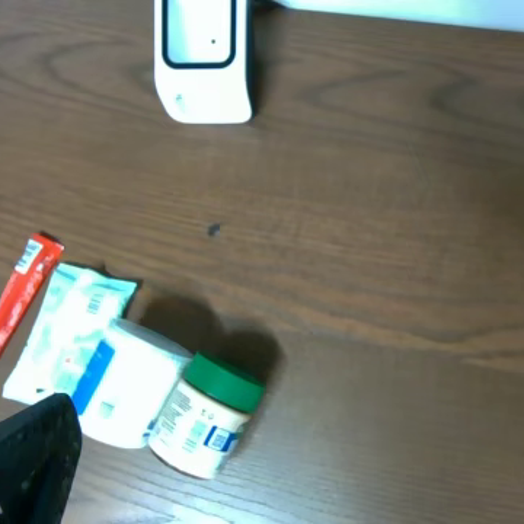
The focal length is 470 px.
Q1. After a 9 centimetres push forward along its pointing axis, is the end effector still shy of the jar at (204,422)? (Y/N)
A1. Y

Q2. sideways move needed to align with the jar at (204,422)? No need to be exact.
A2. 8 centimetres to the left

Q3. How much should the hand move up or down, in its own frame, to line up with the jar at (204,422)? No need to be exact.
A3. 20 centimetres down

